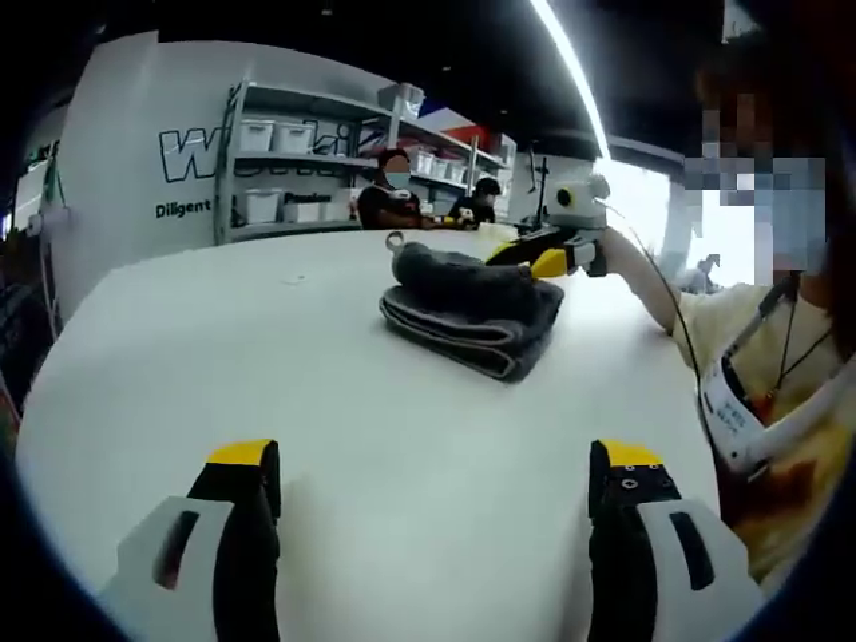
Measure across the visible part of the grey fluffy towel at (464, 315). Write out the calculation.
True span ≈ 9.2 cm
Opposite edges: (450, 356), (482, 264)
Span in the image = √((482 − 450)² + (356 − 264)²) = 97 px
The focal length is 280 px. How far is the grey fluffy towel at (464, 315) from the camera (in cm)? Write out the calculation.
Distance from the camera = focal length × true span / span in the image = 280 × 9.2 / 97 = 26.6 cm
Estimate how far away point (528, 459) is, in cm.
15.0
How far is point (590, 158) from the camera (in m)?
4.346
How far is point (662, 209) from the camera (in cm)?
371.7
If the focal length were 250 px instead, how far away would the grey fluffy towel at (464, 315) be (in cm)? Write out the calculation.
Distance from the camera = focal length × true span / span in the image = 250 × 9.2 / 97 = 23.7 cm
